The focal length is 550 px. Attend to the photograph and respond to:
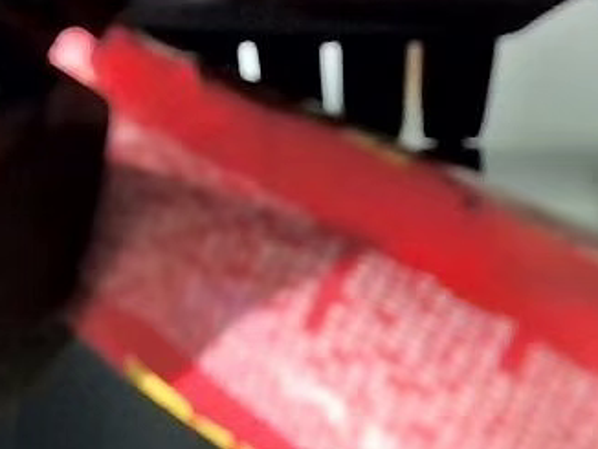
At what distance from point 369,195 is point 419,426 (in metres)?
0.039

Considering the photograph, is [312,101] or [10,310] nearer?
[10,310]

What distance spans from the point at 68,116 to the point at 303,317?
4.9 centimetres

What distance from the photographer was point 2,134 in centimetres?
7.8

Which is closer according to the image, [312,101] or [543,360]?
[543,360]

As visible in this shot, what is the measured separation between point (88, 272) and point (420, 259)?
0.206ft

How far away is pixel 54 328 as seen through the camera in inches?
4.42

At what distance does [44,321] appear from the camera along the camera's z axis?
10.9cm

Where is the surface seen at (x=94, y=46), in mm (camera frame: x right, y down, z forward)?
(-39, -34, 108)

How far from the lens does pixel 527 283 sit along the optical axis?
3.63 inches

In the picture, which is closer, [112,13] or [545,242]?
[112,13]

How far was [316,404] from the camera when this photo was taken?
9.3cm

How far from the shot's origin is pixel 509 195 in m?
0.103

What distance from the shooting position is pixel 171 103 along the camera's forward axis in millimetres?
110

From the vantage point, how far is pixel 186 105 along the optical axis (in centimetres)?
11.0

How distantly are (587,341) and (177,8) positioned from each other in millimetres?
81

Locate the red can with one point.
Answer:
[507,391]

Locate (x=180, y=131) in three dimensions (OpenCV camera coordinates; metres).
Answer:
(-0.022, -0.018, 0.108)
